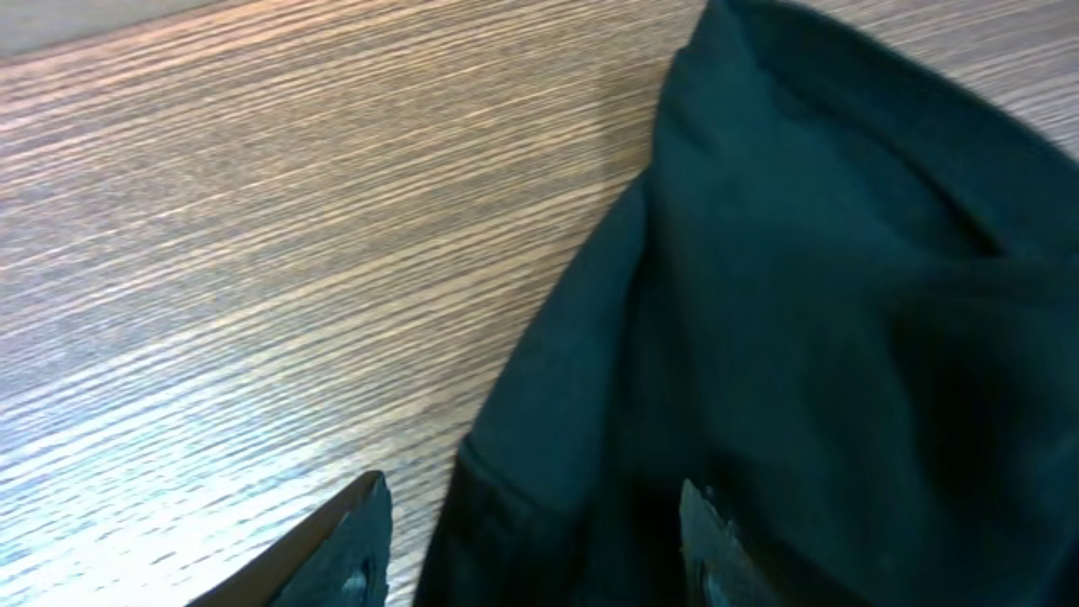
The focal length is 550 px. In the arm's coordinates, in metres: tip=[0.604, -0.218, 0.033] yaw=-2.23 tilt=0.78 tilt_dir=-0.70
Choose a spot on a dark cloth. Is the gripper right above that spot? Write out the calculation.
Dark cloth: pixel (799, 344)
Where the gripper would land: (530, 495)
Error right in the image: about 0.067 m
Error up in the image: about 0.036 m
Image right, in the arm's axes = (cos(yaw), sin(yaw)) = (cos(-2.23), sin(-2.23)) = (-0.612, -0.790)
Image up, in the arm's axes = (-sin(yaw), cos(yaw)) = (0.790, -0.612)
Move = error right * image right + error up * image up = 0.067 * (-0.612, -0.790) + 0.036 * (0.790, -0.612) = (-0.013, -0.075) m
Target = tip + move = (0.604, -0.218) + (-0.013, -0.075) = (0.591, -0.293) m
Length of the move = sqrt((-0.013)^2 + (-0.075)^2) = 0.076 m
Lined up (within 0.02 m)? 0.076 >= 0.02, so no
